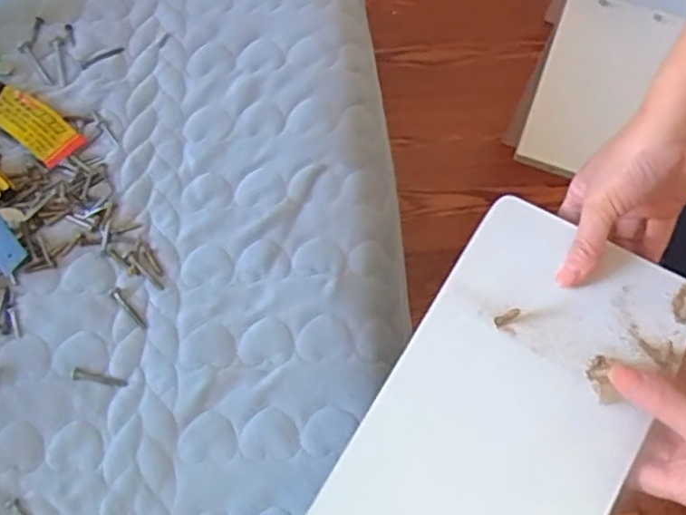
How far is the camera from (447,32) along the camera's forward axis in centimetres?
114.9

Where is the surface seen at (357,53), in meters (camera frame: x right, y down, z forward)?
(0.013, -0.182, 0.577)

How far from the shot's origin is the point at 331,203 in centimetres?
51.4

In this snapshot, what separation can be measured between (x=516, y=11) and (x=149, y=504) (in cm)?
102.2

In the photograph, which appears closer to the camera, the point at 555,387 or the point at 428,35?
the point at 555,387

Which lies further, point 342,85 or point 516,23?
point 516,23

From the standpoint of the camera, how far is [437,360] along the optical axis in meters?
0.420

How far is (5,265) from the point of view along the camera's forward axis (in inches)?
19.26

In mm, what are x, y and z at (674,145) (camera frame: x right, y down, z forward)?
(185, -63, 370)

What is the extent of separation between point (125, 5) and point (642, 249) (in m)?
0.479

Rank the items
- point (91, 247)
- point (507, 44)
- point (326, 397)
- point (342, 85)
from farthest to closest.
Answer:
1. point (507, 44)
2. point (342, 85)
3. point (91, 247)
4. point (326, 397)

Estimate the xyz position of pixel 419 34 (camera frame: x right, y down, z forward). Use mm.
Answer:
(134, -396, 1151)

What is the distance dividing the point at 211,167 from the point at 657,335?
1.138 ft

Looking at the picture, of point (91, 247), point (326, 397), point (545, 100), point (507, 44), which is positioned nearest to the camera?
point (326, 397)

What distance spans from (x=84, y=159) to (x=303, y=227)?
0.637 feet

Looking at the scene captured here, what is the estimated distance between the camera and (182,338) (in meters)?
0.472

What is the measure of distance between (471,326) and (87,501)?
28.5 centimetres

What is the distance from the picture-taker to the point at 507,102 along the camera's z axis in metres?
1.071

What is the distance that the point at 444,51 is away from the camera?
113.0cm

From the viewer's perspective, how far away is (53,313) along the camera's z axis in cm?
48.1

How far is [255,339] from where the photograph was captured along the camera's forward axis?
0.470m

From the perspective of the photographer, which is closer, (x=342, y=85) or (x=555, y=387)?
(x=555, y=387)

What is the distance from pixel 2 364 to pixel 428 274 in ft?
2.028
